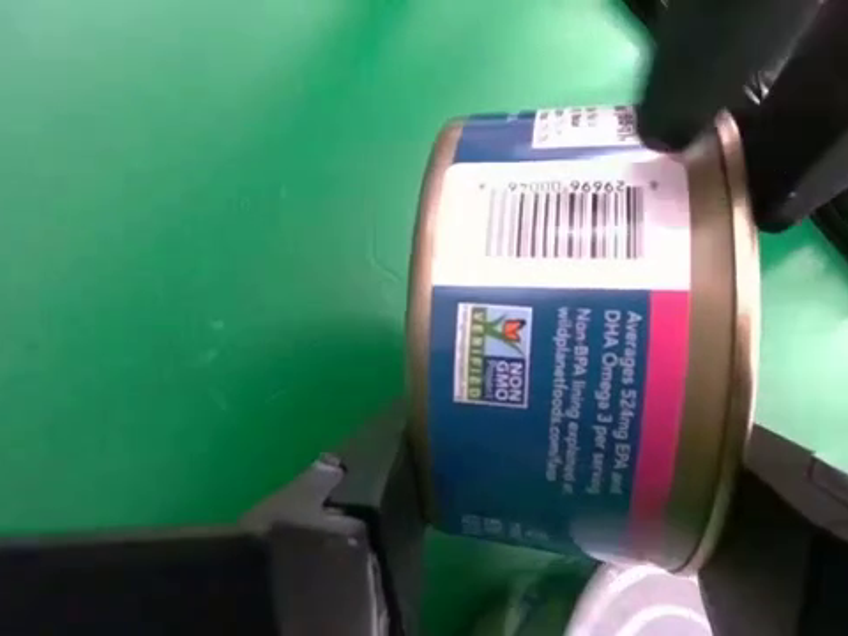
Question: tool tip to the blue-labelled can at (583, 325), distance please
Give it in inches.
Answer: I'd put it at 1.7 in.

